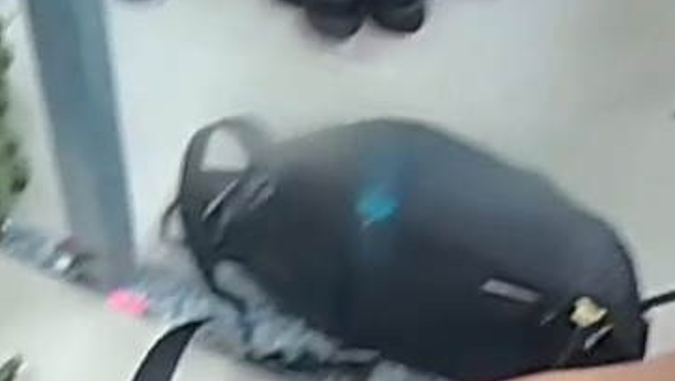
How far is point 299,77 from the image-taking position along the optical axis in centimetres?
82.7

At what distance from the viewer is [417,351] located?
0.663 m

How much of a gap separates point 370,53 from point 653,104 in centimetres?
21.0

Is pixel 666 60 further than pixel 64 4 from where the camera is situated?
Yes

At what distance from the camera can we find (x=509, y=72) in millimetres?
832

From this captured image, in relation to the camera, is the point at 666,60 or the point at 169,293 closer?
the point at 169,293

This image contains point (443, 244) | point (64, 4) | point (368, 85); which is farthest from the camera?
point (368, 85)

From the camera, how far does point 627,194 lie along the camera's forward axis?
32.61 inches

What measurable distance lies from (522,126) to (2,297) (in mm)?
390

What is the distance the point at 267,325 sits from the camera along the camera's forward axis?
674 millimetres

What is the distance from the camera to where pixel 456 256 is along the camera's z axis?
0.639 metres

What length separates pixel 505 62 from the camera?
33.13 inches

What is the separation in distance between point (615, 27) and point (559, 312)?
34.2cm

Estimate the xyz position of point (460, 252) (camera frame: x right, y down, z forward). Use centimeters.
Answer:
(7.0, 3.6, 63.9)

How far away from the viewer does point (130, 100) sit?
82.1 cm

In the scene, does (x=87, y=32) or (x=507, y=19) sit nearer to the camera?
(x=87, y=32)

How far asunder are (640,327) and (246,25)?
379mm

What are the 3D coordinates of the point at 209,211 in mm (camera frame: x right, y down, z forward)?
(-80, 13, 681)

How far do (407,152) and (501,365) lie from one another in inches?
5.38

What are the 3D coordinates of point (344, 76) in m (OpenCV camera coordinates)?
(0.004, -0.085, 0.827)

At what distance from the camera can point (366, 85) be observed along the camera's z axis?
0.820 metres

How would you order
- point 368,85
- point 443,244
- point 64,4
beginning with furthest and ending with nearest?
point 368,85, point 443,244, point 64,4

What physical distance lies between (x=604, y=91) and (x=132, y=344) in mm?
401
